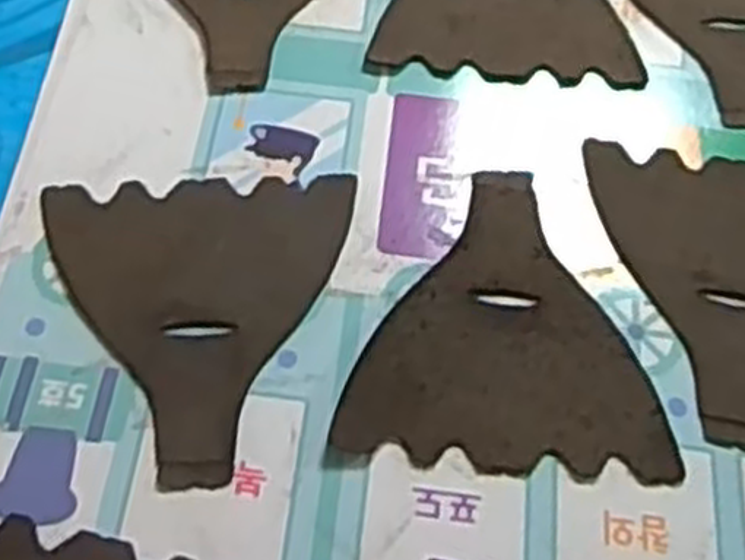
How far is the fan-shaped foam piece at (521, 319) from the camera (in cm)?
44.1
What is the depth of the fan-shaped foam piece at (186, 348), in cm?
43.7
